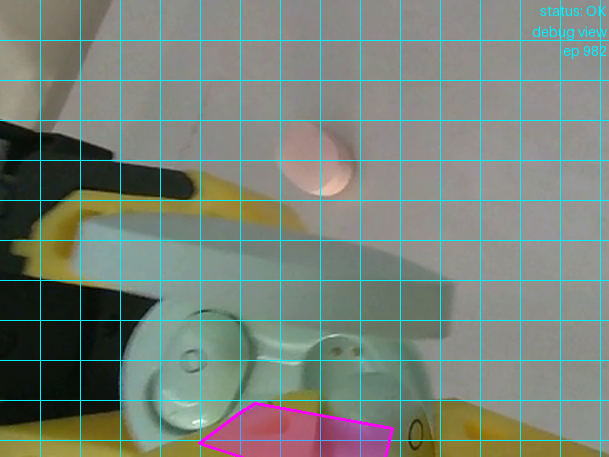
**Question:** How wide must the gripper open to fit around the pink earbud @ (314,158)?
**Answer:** approximately 5.8 centimeters

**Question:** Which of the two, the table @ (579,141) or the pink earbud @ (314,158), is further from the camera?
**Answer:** the pink earbud

